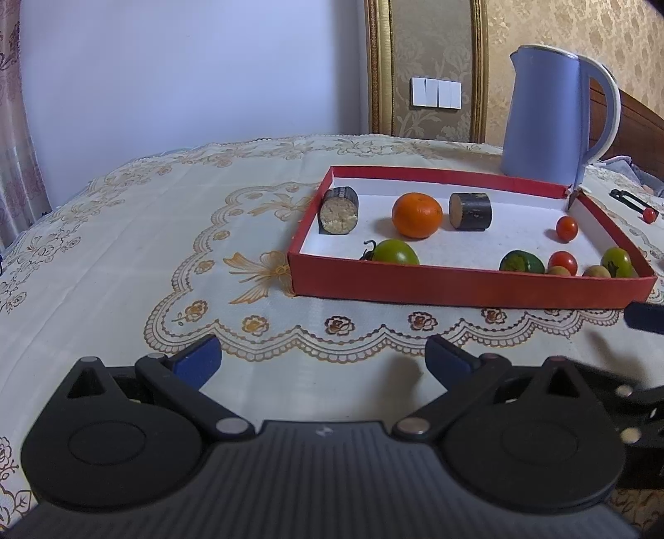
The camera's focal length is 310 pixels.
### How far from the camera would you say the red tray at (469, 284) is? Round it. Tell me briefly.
Looks like 0.18 metres.

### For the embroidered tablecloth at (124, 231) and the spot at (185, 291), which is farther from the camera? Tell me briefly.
The farther one is the embroidered tablecloth at (124, 231).

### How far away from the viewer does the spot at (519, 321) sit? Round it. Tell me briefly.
I'd estimate 0.18 metres.

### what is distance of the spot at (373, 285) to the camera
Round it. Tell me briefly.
I'd say 0.19 metres.

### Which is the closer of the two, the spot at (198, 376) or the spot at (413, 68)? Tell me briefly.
Looks like the spot at (198, 376).

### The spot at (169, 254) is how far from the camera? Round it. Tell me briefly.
About 0.26 metres.

